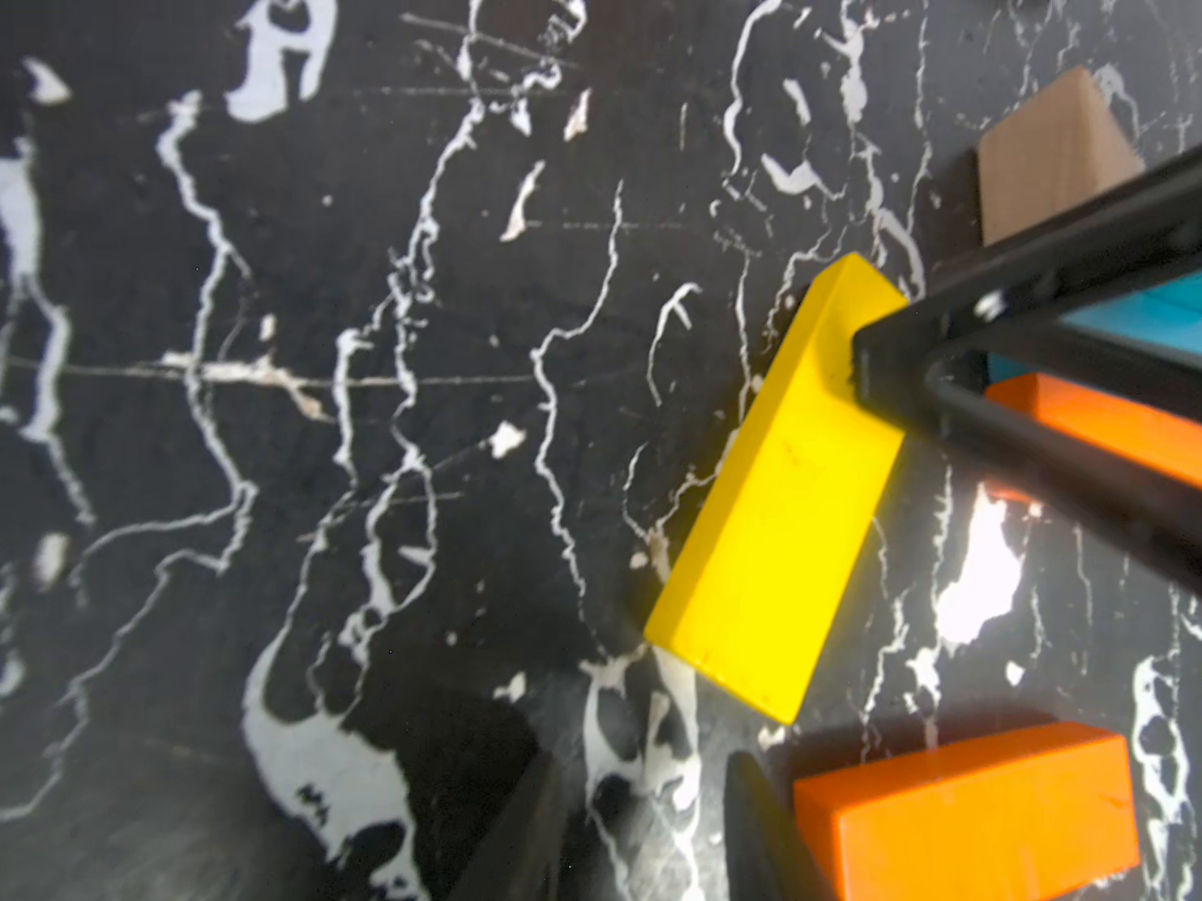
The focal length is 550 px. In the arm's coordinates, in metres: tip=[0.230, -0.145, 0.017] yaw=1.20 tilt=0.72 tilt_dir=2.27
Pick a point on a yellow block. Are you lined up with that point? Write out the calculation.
Yellow block: pixel (756, 585)
Spot straight below the gripper: (626, 762)
Gap right in the image ≈ 0.018 m
Gap up in the image ≈ 0.031 m
Image right, in the arm's axes = (cos(yaw), sin(yaw)) = (cos(1.20), sin(1.20)) = (0.362, 0.932)
Image up, in the arm's axes = (-sin(yaw), cos(yaw)) = (-0.932, 0.362)
Move = gap right × image right + gap up × image up = 0.018 × (0.362, 0.932) + 0.031 × (-0.932, 0.362) = (-0.022, 0.028) m
Goal = tip + move = (0.230, -0.145) + (-0.022, 0.028) = (0.208, -0.117) m
Distance to move = √((-0.022)² + 0.028²) = 0.036 m
Lined up (within 0.02 m)? 0.036 ≥ 0.02, so no
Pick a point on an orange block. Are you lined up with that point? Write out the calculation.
Orange block: pixel (951, 835)
Spot straight below the gripper: (626, 762)
Gap right in the image ≈ 0.067 m
Gap up in the image ≈ -0.018 m
Image right, in the arm's axes = (cos(yaw), sin(yaw)) = (cos(1.20), sin(1.20)) = (0.362, 0.932)
Image up, in the arm's axes = (-sin(yaw), cos(yaw)) = (-0.932, 0.362)
Move = gap right × image right + gap up × image up = 0.067 × (0.362, 0.932) + (-0.018) × (-0.932, 0.362) = (0.041, 0.056) m
Goal = tip + move = (0.230, -0.145) + (0.041, 0.056) = (0.271, -0.089) m
Distance to move = √(0.041² + 0.056²) = 0.069 m
Lined up (within 0.02 m)? 0.069 ≥ 0.02, so no
